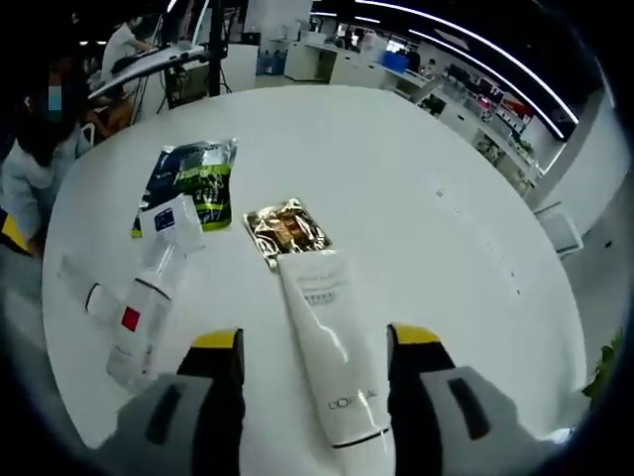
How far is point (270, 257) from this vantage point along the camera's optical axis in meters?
0.176

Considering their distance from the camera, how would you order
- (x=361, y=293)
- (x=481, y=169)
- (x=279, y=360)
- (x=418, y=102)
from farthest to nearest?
(x=418, y=102), (x=481, y=169), (x=361, y=293), (x=279, y=360)

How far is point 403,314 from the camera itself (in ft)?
0.554

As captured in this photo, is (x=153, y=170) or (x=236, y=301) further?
(x=153, y=170)

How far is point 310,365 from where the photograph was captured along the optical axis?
0.408 feet

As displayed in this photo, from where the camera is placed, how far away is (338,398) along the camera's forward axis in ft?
0.327

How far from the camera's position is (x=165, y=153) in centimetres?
22.5

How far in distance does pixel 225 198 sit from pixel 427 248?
23.3cm

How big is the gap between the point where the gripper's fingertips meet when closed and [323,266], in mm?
59

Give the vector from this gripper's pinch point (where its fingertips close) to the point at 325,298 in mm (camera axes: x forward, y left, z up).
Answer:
(34, 3, 5)

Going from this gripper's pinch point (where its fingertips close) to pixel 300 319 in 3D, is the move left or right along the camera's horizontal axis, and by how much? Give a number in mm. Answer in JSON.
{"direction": "left", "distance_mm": 22}

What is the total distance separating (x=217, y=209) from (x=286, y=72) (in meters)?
3.756

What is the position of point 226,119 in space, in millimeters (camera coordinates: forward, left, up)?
(304, 159, 209)

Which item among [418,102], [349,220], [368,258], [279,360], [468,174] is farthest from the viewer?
[418,102]

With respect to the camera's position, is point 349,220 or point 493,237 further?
point 493,237

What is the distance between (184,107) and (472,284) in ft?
1.994

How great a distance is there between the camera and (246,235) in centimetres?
18.4

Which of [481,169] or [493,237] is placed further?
[481,169]

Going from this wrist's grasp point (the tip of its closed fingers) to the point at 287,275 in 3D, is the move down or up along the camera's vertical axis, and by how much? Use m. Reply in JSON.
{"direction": "up", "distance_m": 0.024}

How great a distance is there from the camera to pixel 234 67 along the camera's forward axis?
1255mm

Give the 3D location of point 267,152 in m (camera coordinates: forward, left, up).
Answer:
(0.262, 0.065, 0.115)

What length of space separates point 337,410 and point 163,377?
0.100m

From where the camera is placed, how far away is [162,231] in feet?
0.525

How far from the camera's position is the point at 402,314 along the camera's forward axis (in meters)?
0.169

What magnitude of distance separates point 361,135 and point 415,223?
8.14 inches

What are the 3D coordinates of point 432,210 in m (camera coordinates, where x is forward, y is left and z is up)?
(0.264, -0.168, 0.037)

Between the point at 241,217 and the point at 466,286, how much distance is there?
0.269 meters
